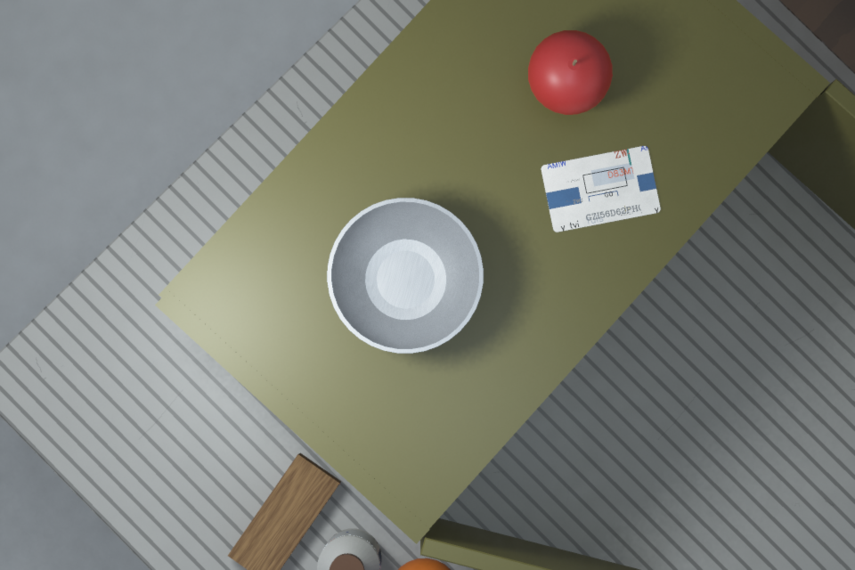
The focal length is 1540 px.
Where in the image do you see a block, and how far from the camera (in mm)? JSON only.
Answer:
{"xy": [285, 516], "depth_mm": 1401}

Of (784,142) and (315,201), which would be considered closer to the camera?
(315,201)

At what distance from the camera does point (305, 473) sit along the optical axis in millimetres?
1404

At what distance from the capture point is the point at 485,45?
1218 mm

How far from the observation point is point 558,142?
1.213 metres

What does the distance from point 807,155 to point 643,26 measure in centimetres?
24.9

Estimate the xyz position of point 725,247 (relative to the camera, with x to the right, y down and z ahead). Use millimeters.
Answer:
(282, -36, 1455)

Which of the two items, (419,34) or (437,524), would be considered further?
(437,524)

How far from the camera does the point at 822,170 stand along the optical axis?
138.2cm

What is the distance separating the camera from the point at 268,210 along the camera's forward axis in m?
1.207

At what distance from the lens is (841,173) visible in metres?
1.350

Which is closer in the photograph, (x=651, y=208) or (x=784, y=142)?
(x=651, y=208)

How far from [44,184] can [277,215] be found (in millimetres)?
1166

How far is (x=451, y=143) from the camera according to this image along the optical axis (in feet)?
3.977

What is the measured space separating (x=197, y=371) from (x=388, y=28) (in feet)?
1.226

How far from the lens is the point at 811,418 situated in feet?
4.736

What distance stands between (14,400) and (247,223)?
37.3 cm

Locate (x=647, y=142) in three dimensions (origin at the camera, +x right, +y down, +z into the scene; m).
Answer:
(0.173, -0.113, 1.213)
